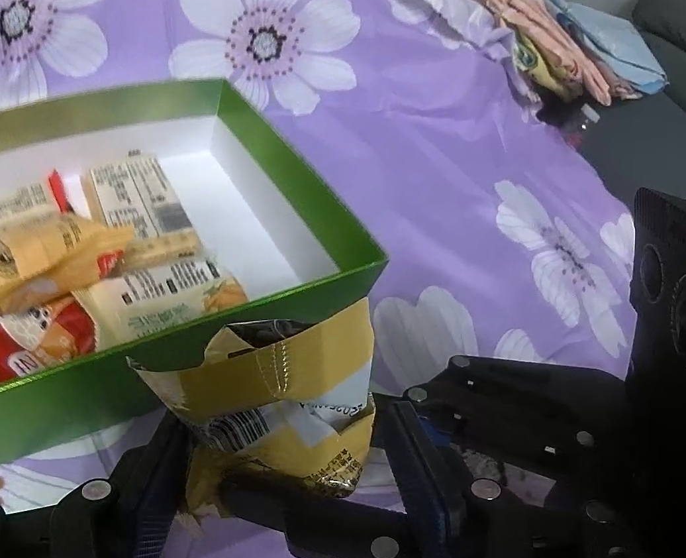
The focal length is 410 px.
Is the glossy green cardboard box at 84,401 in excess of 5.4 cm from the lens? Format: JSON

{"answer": true}

